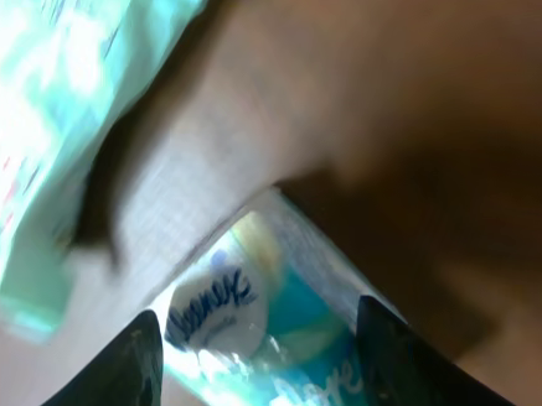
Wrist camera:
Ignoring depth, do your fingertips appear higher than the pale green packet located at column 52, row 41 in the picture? no
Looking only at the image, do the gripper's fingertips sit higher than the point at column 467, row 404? yes
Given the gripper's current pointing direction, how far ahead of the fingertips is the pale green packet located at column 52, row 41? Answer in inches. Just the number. 0.9
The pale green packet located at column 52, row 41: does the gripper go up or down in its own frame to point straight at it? up
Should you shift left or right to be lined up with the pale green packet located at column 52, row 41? left
